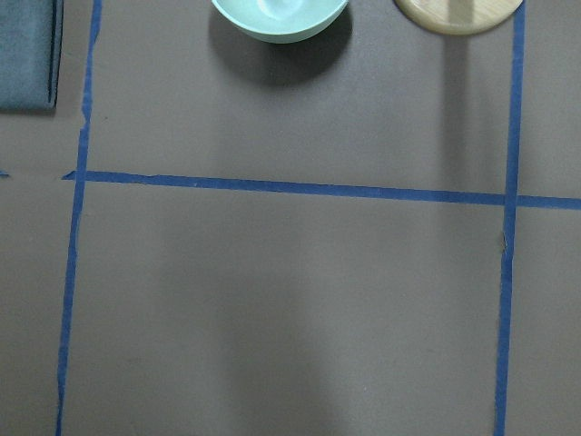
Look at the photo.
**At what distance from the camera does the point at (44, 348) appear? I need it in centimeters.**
40.0 cm

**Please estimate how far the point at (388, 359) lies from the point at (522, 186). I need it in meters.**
0.195 m

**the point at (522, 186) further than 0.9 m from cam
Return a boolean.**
false

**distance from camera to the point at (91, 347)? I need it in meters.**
0.397 m

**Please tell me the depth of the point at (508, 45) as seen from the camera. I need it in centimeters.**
38.0 cm

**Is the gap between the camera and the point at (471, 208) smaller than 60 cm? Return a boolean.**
true

